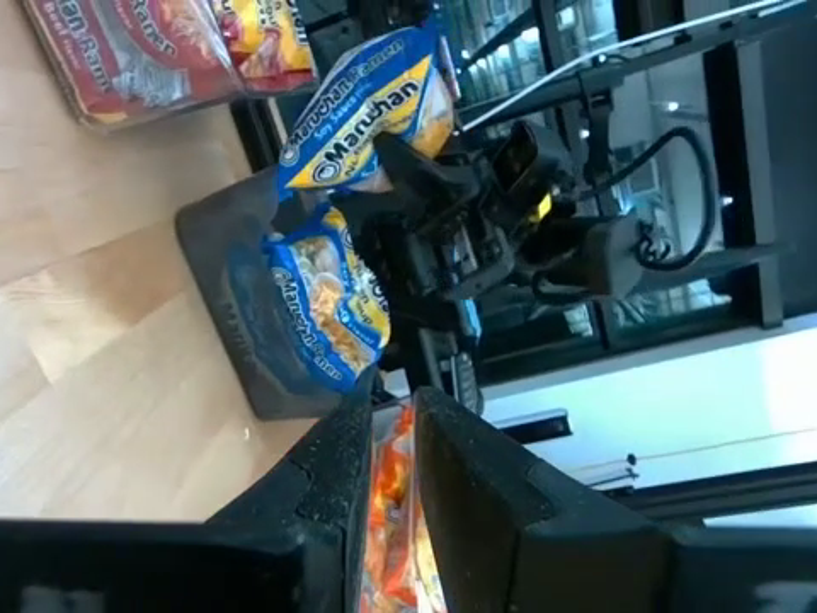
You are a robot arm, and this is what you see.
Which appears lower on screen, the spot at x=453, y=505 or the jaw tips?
The spot at x=453, y=505
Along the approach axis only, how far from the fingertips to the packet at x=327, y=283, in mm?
Approx. 284 mm
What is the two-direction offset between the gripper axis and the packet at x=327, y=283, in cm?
Left 1.9 cm / down 6.1 cm
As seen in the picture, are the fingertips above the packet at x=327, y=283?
No
